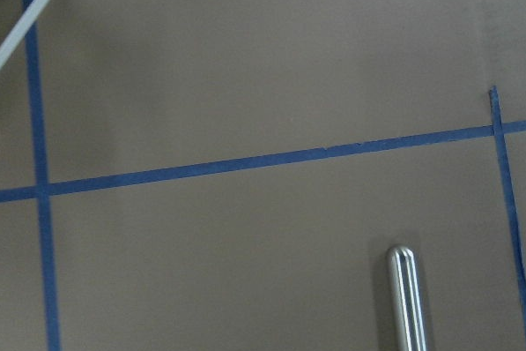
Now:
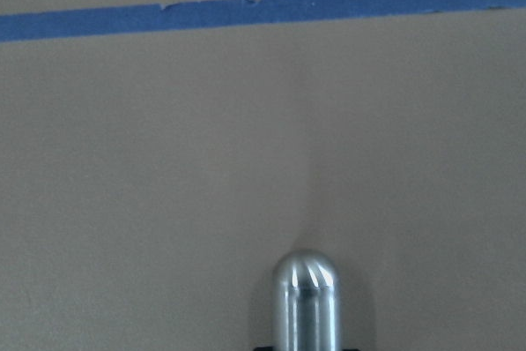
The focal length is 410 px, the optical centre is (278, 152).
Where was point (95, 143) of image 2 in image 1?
[300, 207]
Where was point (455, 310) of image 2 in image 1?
[454, 266]
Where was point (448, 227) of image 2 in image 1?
[447, 229]
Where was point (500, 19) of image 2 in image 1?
[455, 144]
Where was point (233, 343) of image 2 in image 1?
[365, 292]
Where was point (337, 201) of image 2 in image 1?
[402, 223]
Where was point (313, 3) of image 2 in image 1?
[384, 143]
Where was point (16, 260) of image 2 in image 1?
[266, 264]
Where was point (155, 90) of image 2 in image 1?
[324, 182]
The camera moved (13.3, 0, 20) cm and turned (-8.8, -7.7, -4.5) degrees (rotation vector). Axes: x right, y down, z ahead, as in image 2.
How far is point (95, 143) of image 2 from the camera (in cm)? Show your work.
In image 1: (300, 207)
Lens distortion: small
Without the rotation = (300, 207) rotated by (8.8, 7.7, 4.5) degrees = (354, 148)
Shift in x = 354 - 95 = 259 px
Pixels from centre = 354 - 278 = 76 px
Depth = (focal length * move right - pixels from centre * move ahead) / shift = (410 * 13.3 - 76 * 20) / 259 = (5453 - 1520) / 259 = 3933 / 259 = 15.2 cm
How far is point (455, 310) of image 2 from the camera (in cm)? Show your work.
In image 1: (454, 266)
Lens distortion: small
Without the rotation = (454, 266) rotated by (8.8, 7.7, 4.5) degrees = (509, 222)
Shift in y = 222 - 310 = -88 px
Pixels from centre = 222 - 152 = 70 px
Depth = (focal length * move down - pixels from centre * move ahead) / shift = (410 * 0 - 70 * 20) / (-88) = (0 - 1400) / (-88) = -1400 / (-88) = 15.9 cm
